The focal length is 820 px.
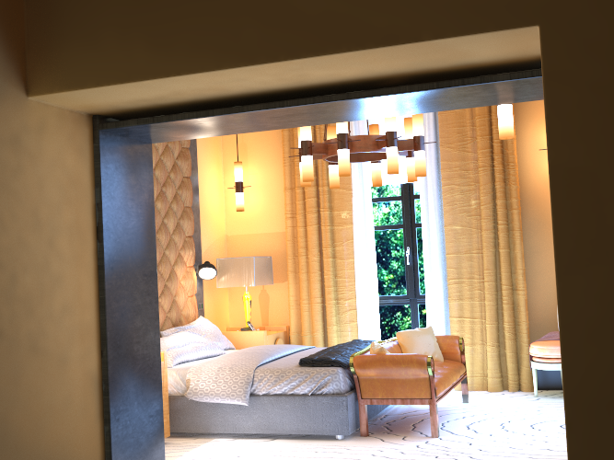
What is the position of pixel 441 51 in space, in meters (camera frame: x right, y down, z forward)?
(0.59, -0.79, 3.60)

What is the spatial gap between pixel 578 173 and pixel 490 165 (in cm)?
471

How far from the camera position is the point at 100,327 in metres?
4.57

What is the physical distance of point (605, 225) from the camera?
3.17 m

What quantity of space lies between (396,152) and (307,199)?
2.48 meters

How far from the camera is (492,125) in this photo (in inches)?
311

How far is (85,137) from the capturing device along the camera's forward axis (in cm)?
455

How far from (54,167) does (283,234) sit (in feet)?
15.2

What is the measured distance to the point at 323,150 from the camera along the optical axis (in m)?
6.39

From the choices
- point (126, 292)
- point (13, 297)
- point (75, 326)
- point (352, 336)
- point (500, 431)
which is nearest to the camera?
point (13, 297)

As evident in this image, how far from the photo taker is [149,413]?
4.92 meters

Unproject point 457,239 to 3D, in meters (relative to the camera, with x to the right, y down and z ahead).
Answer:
(1.48, 0.10, 8.00)

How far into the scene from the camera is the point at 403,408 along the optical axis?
717 cm

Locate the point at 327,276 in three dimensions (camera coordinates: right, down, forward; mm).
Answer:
(208, 477, 8375)

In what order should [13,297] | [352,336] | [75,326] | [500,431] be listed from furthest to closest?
[352,336] → [500,431] → [75,326] → [13,297]

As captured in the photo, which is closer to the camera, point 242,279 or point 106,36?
point 106,36

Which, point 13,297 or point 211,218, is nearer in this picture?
point 13,297

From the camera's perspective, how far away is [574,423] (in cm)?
319

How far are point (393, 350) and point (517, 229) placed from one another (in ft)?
6.09

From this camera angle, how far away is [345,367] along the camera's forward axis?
19.9ft

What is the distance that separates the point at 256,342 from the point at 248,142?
2255mm

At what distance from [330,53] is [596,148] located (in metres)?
1.20

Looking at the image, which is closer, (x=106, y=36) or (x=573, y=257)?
(x=573, y=257)
